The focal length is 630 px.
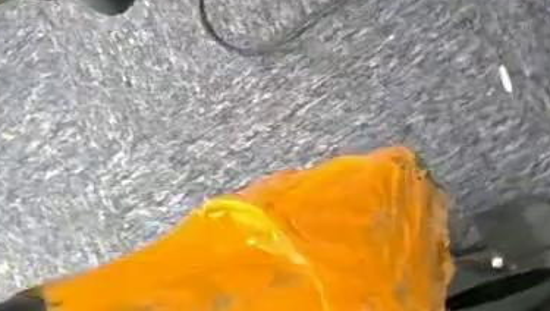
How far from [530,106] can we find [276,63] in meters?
0.248

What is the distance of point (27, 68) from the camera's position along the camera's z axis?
2.754 ft

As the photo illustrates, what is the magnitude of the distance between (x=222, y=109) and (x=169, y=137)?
80mm

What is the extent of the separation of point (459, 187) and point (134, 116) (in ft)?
1.267

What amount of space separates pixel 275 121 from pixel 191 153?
0.374ft

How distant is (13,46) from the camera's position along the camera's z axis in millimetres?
847

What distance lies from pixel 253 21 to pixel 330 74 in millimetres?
108

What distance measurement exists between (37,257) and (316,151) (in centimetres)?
43.7

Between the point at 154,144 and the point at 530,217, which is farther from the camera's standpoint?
the point at 154,144

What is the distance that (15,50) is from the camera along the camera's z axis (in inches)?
33.38

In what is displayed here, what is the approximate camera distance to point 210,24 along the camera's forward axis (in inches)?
27.62

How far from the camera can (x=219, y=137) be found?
704 millimetres

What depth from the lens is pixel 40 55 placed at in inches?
32.54

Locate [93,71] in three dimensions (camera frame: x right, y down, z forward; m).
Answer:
(-0.235, -0.108, 0.786)

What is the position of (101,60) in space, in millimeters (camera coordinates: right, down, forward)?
(-221, -120, 778)

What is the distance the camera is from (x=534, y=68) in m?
0.559

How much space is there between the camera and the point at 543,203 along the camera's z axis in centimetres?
55.8

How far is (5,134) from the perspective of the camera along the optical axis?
0.864 m

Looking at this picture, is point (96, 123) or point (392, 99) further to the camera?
point (96, 123)

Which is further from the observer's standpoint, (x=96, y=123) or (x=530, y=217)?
(x=96, y=123)

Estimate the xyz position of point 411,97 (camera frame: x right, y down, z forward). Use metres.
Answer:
(0.127, -0.055, 0.606)
